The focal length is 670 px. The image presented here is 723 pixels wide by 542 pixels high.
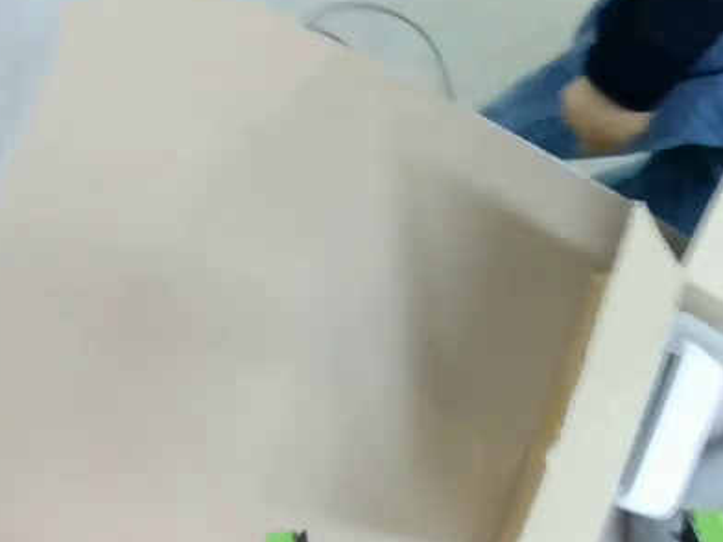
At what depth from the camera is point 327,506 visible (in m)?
0.448

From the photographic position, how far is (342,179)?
1.490 feet

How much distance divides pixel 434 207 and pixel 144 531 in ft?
0.988

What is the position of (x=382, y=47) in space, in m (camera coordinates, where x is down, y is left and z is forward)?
(-0.474, -0.036, 1.363)

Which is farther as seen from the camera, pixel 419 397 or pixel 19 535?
pixel 419 397

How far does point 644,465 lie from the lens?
43.7 cm

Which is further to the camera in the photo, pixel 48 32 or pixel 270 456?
pixel 48 32

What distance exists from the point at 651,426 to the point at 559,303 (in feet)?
0.399

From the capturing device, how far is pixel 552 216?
505 millimetres

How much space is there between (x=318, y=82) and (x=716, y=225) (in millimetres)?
294

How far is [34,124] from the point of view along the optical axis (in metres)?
0.393

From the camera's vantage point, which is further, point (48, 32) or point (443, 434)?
point (48, 32)

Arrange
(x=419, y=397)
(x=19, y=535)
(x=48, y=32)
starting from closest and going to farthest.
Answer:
(x=19, y=535) < (x=419, y=397) < (x=48, y=32)

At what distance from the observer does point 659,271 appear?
39.7 cm

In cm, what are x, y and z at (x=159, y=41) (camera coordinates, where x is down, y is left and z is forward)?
(-15.4, 13.7, 41.9)

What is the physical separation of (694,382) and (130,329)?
1.313 feet

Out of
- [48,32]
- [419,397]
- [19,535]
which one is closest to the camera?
[19,535]

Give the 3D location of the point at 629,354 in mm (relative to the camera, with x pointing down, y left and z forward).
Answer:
(51, -166, 390)

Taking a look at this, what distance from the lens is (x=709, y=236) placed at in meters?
0.421

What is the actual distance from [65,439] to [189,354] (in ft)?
0.327

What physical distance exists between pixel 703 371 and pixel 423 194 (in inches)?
9.81

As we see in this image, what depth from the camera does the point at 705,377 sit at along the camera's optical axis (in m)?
0.454

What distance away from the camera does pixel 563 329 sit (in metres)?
0.510
